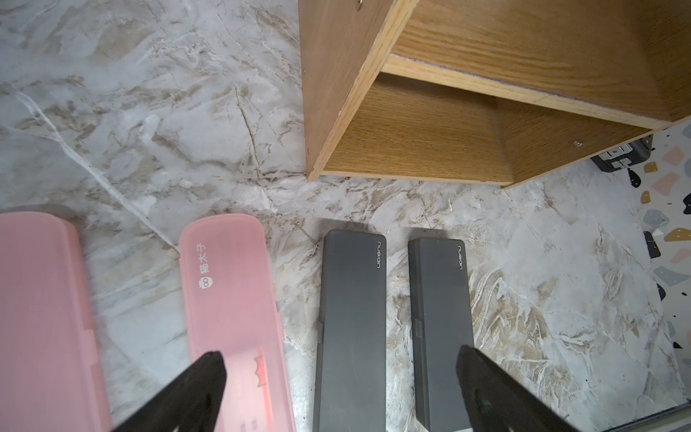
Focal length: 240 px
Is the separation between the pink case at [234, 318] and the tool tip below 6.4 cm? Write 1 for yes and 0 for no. 0
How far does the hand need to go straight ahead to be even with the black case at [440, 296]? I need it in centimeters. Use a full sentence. The axial distance from the jaws to the black case at [440, 296] is 15.2 cm.
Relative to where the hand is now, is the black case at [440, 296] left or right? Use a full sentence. In the photo, the black case at [440, 296] is found to the right of the gripper.
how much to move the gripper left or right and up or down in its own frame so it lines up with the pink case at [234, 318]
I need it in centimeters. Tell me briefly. Shift 9.6 cm to the left and 8.0 cm down.
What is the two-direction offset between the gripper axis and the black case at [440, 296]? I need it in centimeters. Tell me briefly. Go 11.4 cm to the right and 10.7 cm down.
